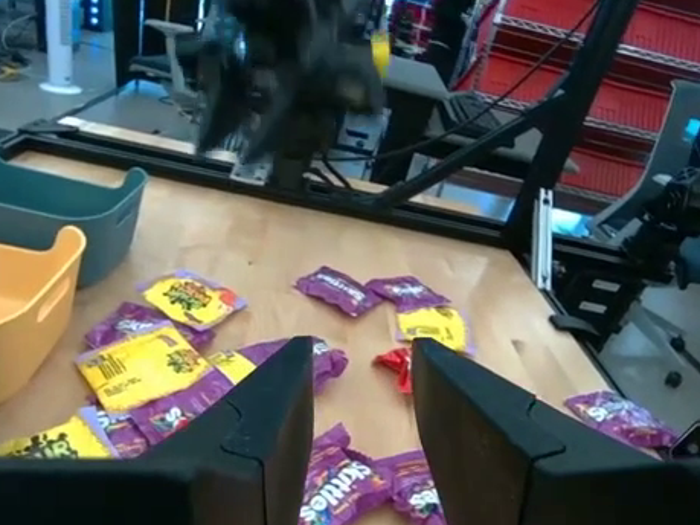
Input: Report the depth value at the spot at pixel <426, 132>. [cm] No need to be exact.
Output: The depth is 114 cm.
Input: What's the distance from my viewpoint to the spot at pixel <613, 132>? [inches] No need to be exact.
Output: 112 in.
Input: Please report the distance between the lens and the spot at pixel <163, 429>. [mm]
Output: It's roughly 314 mm from the lens.
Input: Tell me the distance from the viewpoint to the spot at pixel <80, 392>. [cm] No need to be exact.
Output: Depth: 33 cm.
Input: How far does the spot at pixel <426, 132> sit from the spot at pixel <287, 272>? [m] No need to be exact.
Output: My estimate is 0.70 m.
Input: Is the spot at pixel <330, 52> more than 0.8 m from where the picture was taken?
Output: nope
